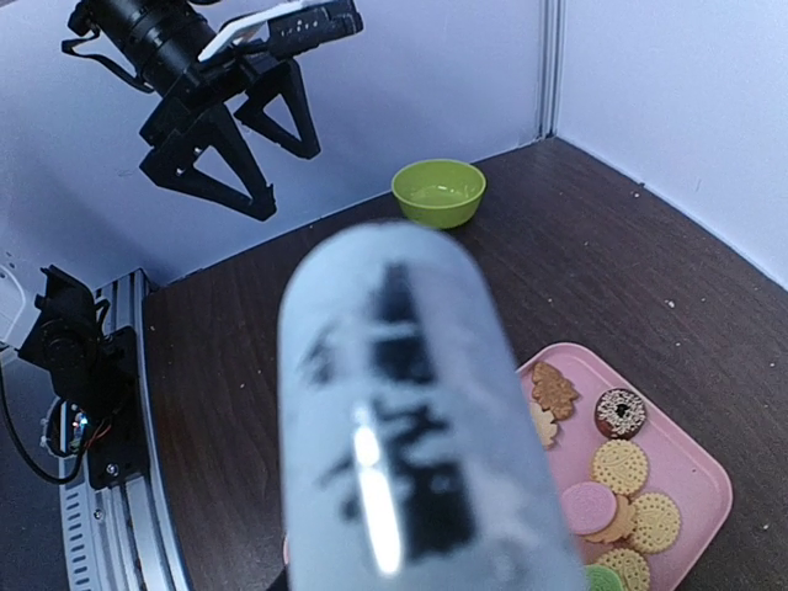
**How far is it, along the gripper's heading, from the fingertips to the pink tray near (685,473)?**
12.0 centimeters.

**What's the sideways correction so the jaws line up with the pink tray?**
23.0 centimeters to the right.

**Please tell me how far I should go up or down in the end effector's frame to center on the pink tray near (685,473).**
15.3 centimeters down.

